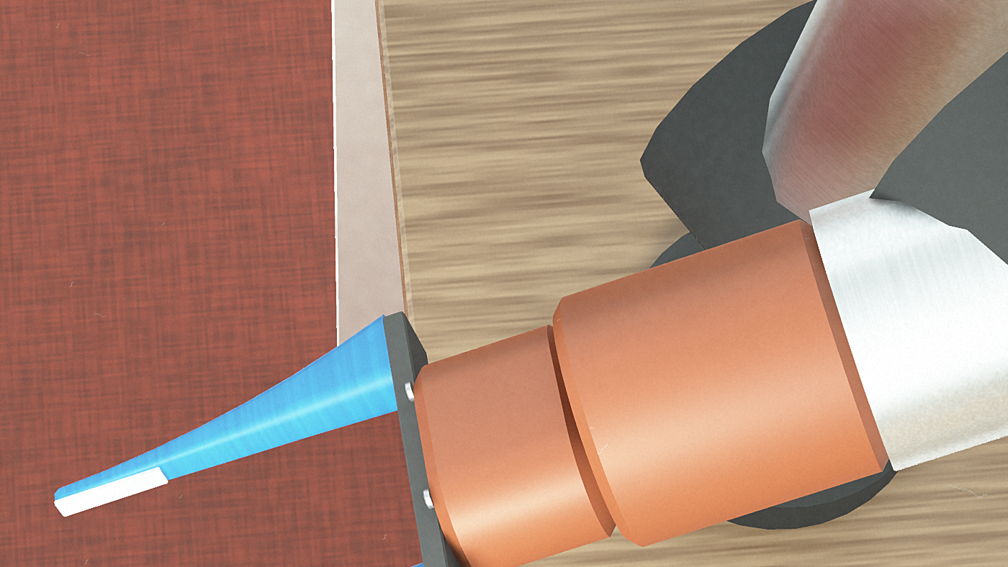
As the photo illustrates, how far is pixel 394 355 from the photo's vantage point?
762mm

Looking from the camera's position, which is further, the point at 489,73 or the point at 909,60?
the point at 489,73

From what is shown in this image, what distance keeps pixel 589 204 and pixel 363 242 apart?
0.542m

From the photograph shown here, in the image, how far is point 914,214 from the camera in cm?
70.7

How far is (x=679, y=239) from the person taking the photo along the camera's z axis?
3.610ft

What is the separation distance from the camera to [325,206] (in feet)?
6.337

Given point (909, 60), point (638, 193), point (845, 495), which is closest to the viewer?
point (909, 60)

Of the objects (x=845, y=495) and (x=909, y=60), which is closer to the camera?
(x=909, y=60)

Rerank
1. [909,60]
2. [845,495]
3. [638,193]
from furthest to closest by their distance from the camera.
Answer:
[638,193], [845,495], [909,60]

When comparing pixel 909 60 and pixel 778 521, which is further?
pixel 778 521

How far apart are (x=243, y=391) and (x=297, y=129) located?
0.184 meters

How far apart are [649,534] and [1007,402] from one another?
0.092 metres

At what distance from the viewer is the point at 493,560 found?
0.727 meters

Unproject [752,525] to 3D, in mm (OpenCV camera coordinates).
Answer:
(90, 88, 1088)

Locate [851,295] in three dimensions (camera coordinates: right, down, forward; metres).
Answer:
(0.081, 0.003, 0.701)

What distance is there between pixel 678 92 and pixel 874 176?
0.290 m

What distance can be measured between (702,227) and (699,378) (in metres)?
0.240

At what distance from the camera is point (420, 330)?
3.662 feet

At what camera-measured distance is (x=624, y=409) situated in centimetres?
70.7

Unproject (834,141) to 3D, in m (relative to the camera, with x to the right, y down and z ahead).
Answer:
(0.096, -0.041, 0.870)

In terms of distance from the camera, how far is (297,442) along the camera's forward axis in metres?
1.872

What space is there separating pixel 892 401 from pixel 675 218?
0.440m

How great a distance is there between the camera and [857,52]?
0.834m
